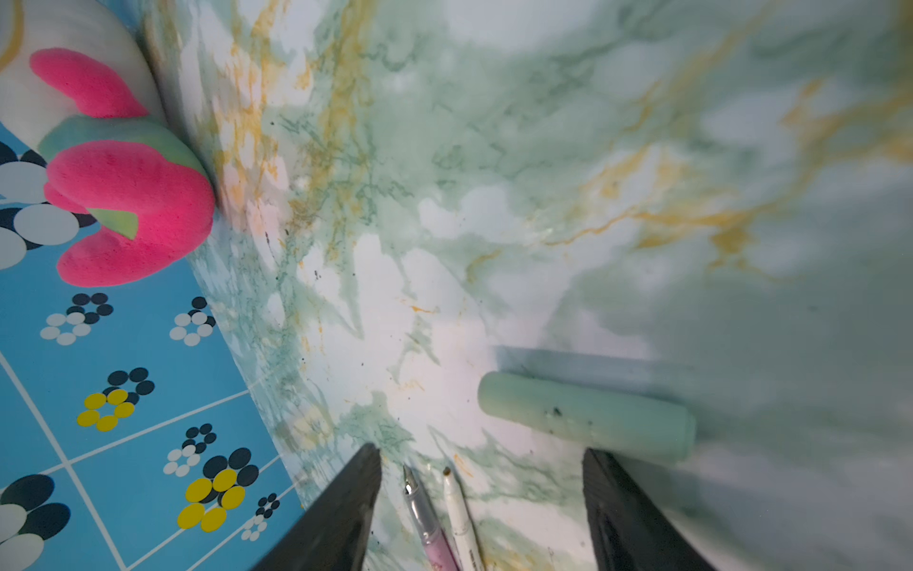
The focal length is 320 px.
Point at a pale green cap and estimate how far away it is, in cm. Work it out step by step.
Position in the image: (587, 420)
Edge pixels: (477, 391), (695, 440)
Apparent size = sqrt((695 - 477)^2 + (440 - 391)^2) = 223 px
Real size ≈ 6.1 cm
Distance = focal length * real size / apparent size = 320 * 6.1 / 223 = 8.8 cm
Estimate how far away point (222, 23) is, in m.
0.153
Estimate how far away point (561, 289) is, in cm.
8.4
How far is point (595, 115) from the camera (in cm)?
6.6
